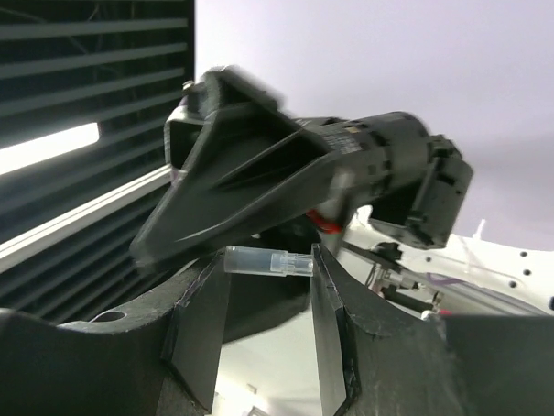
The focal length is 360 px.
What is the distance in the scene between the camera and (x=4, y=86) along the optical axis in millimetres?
1756

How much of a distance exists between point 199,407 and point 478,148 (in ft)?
2.099

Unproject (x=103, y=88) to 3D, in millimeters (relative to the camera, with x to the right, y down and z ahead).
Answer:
(-1041, -719, 2161)

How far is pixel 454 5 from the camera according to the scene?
0.527 metres

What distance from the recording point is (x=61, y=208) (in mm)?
2319

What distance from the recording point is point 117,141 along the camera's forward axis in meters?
2.486

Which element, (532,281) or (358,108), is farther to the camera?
(358,108)

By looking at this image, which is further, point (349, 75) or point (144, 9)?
point (144, 9)

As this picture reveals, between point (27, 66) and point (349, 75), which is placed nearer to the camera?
point (349, 75)

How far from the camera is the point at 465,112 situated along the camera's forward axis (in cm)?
58.3

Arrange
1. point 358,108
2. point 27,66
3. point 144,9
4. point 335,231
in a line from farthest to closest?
point 144,9
point 27,66
point 358,108
point 335,231

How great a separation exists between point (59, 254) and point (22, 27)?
56.15 inches

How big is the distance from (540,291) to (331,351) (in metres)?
0.380

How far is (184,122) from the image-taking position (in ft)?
0.829

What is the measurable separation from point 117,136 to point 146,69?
0.492 meters

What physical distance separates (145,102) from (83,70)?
476mm

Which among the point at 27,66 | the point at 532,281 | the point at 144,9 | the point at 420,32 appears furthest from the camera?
the point at 144,9

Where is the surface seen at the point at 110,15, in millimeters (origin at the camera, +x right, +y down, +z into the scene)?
(-944, -1091, 2024)

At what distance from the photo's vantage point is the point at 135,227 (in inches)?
118.56

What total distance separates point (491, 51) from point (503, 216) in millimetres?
283

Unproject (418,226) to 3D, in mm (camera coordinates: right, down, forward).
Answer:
(104, 14, 260)

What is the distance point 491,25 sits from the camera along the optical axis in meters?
0.518

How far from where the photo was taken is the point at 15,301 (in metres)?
2.354
